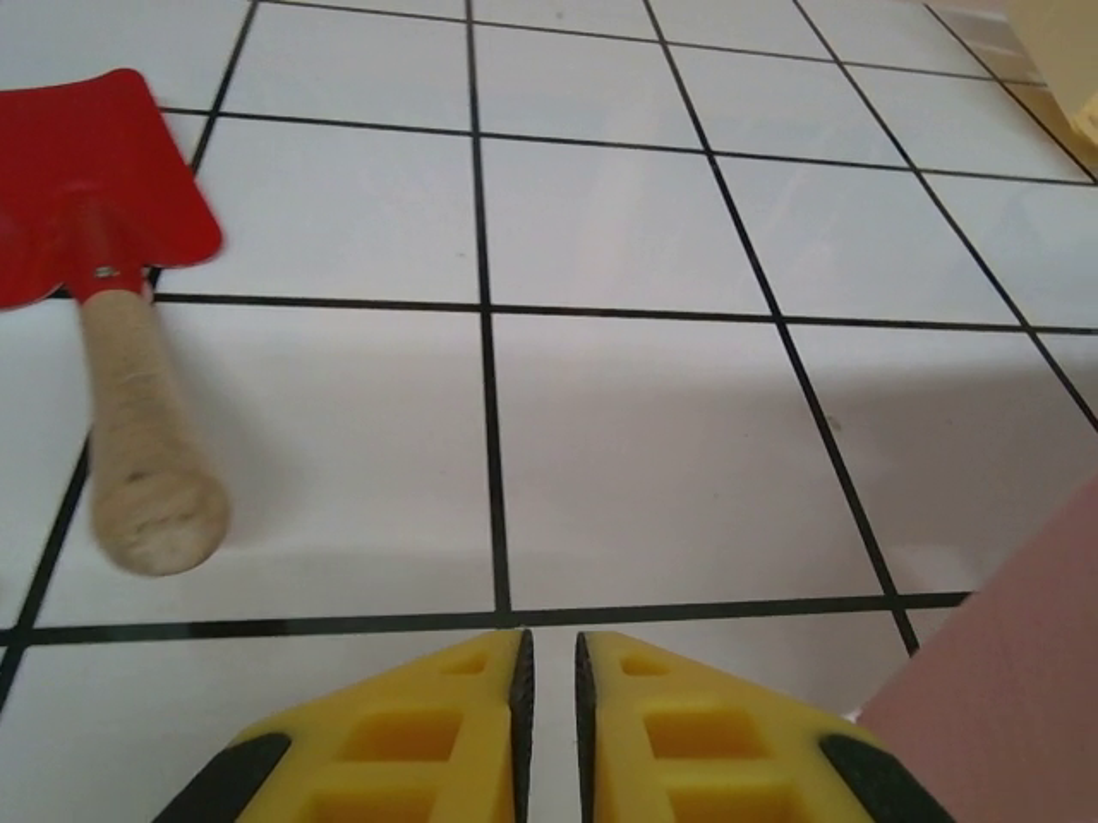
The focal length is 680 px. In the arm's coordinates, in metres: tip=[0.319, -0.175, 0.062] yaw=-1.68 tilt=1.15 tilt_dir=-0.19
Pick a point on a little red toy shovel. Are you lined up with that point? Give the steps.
Little red toy shovel: at (100, 201)
Spot straight below the gripper: (507, 756)
Gap right in the picture ~ -0.132 m
Gap up in the picture ~ 0.147 m
Picture right, in the arm's axes = (cos(yaw), sin(yaw)) = (cos(-1.68), sin(-1.68)) = (-0.109, -0.994)
Picture up, in the arm's axes = (-sin(yaw), cos(yaw)) = (0.994, -0.109)
Move = gap right * picture right + gap up * picture up = -0.132 * (-0.109, -0.994) + 0.147 * (0.994, -0.109) = (0.161, 0.115) m
New position = tip + move = (0.319, -0.175) + (0.161, 0.115) = (0.480, -0.060) m
Distance to move = sqrt(0.161**2 + 0.115**2) = 0.198 m
Lined up (within 0.02 m)? 0.198 >= 0.02, so no
